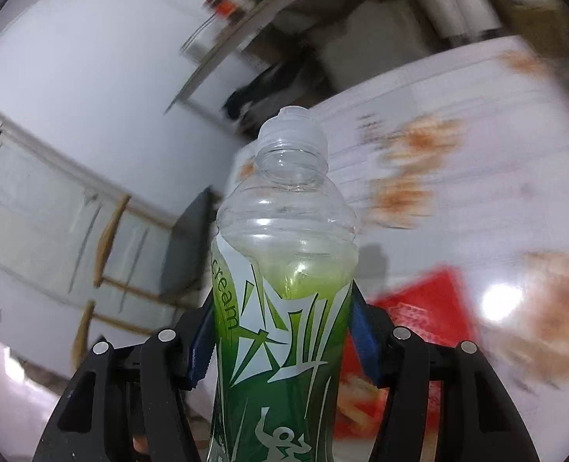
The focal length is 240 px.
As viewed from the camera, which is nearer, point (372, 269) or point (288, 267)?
point (288, 267)

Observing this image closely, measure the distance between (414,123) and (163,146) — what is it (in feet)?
4.515

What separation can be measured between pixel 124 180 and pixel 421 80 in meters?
1.377

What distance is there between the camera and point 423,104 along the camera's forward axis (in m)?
0.268

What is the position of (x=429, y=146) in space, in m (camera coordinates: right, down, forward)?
(0.176, -0.103, 0.242)

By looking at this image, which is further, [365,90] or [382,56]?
[382,56]

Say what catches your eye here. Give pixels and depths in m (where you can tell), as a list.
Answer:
- white door (45, 214)
- green label (280, 323): 0.082 m

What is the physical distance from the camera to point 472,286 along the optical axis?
0.158 m

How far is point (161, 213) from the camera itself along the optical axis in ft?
4.112

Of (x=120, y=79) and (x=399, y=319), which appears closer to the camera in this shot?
(x=399, y=319)

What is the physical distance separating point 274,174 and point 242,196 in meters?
0.020

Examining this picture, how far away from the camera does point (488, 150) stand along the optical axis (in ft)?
0.594

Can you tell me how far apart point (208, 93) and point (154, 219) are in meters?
0.854

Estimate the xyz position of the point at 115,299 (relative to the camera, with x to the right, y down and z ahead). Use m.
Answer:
(-0.954, 0.390, 1.078)

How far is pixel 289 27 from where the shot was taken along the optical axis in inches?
53.14

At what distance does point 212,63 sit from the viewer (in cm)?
68.8

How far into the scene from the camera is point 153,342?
2.84 inches

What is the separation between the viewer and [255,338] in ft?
0.266
